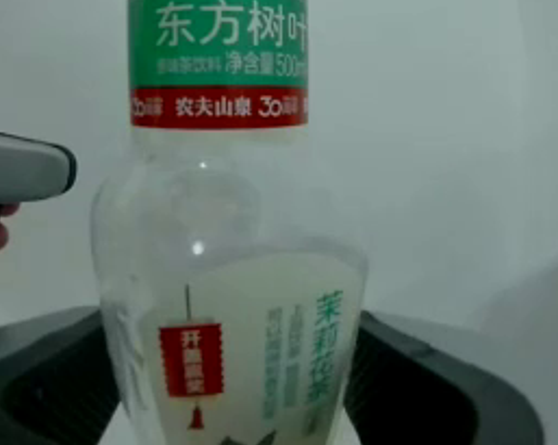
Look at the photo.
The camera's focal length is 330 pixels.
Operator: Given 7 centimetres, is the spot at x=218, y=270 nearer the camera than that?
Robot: Yep.
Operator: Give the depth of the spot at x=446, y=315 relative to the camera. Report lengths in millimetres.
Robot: 496 millimetres.
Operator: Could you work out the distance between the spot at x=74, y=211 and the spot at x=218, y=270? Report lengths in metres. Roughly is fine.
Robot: 0.29 metres.
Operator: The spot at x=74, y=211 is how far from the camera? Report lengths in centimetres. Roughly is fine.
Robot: 28 centimetres.
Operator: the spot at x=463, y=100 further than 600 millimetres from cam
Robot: Nope.
